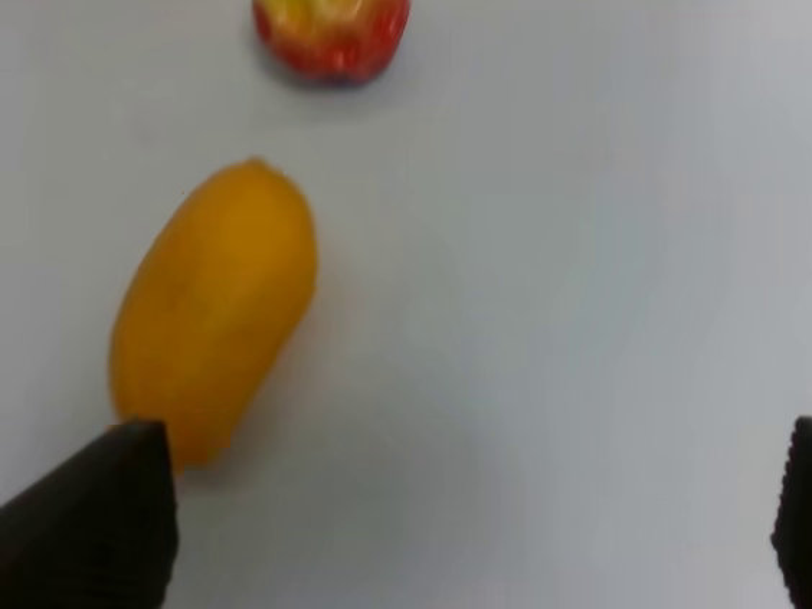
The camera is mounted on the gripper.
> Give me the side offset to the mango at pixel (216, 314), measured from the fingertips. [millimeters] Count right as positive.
-78
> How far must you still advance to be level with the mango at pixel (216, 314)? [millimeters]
160
